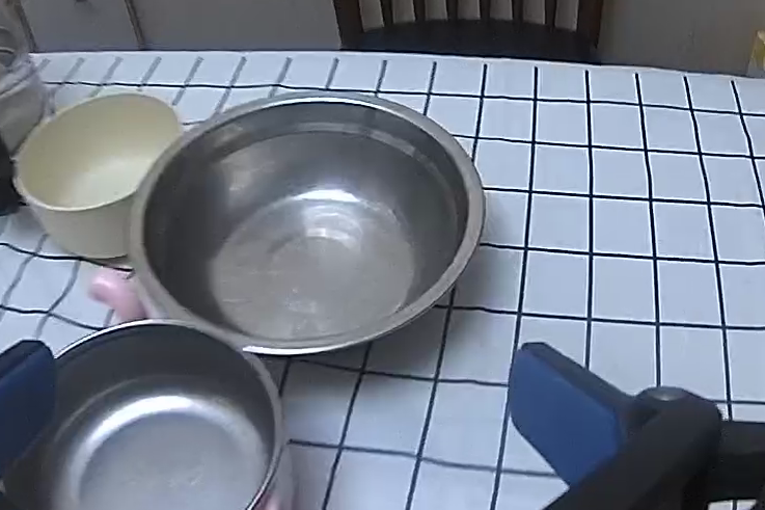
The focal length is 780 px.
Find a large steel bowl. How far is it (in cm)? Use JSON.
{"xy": [308, 221], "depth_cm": 47.2}
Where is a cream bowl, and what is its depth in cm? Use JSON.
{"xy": [96, 169], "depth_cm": 52.7}
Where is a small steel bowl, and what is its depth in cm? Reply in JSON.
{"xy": [163, 455], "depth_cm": 33.6}
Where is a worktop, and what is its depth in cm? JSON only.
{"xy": [718, 190], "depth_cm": 43.2}
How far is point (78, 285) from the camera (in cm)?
46.1
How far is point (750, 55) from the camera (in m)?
1.131
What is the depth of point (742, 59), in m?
1.150
